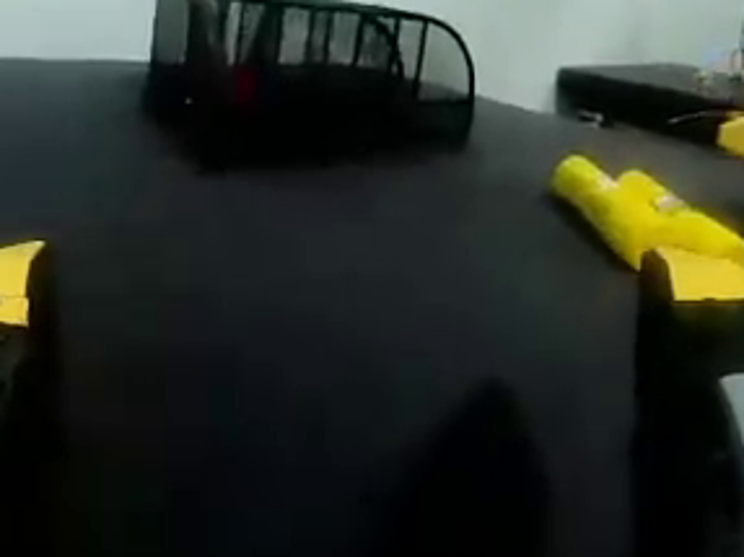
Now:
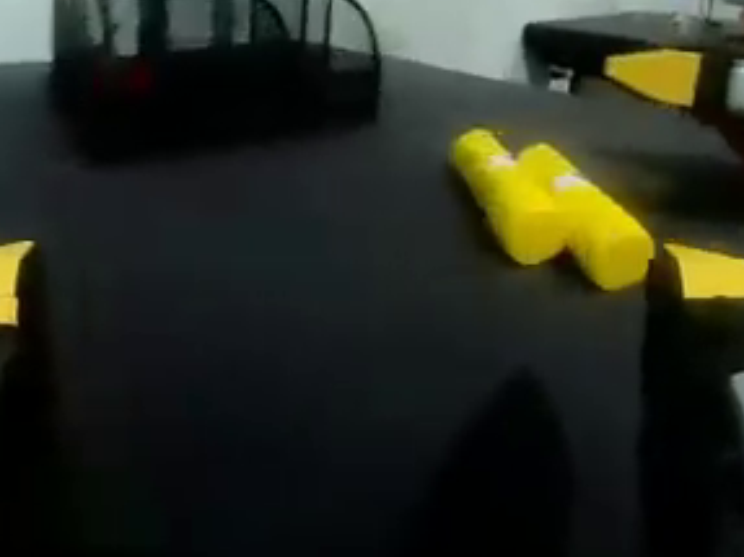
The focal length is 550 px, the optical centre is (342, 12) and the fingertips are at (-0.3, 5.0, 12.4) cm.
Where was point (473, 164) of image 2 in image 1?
[580, 188]
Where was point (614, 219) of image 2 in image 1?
[719, 233]
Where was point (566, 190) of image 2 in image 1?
[669, 209]
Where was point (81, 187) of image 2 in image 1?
[188, 193]
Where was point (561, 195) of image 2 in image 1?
[667, 213]
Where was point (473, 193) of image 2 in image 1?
[584, 213]
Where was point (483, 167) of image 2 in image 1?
[591, 190]
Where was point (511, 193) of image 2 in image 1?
[626, 211]
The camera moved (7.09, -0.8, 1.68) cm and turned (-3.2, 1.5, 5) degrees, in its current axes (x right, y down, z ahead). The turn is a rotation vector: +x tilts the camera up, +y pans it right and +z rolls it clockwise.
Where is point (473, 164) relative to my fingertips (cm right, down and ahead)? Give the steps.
Match in image 1: (580, 188)
Lens distortion: too large to triangulate
Estimated depth ≈ 28.3 cm
Right of the camera ≈ 7.0 cm
Down from the camera ≈ 8.2 cm
From the fingertips = (right, down, depth) - fingertips = (7.0, 8.2, 28.3) - (-0.3, 5.0, 12.4) = (7.3, 3.2, 15.9) cm
Between the fingers? no
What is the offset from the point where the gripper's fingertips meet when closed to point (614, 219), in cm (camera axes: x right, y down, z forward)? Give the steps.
Match in image 1: (719, 233)
Lens distortion: too large to triangulate
Estimated depth ≈ 19.9 cm
Right of the camera ≈ 11.4 cm
Down from the camera ≈ 8.7 cm
From the fingertips = (right, down, depth) - fingertips = (11.4, 8.7, 19.9) - (-0.3, 5.0, 12.4) = (11.7, 3.7, 7.5) cm
Between the fingers? no
